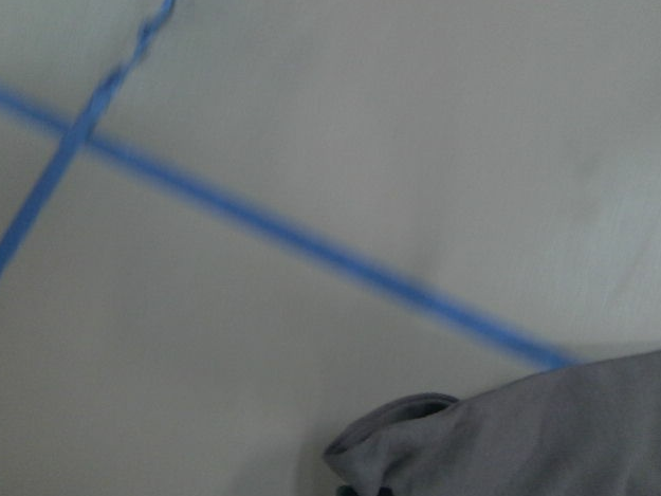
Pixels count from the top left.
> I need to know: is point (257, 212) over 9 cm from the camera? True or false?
true
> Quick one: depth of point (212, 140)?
23.5 cm
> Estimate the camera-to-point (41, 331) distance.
21.3 cm
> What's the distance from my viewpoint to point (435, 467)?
19.5 cm
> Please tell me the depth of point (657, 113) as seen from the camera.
23.9 cm
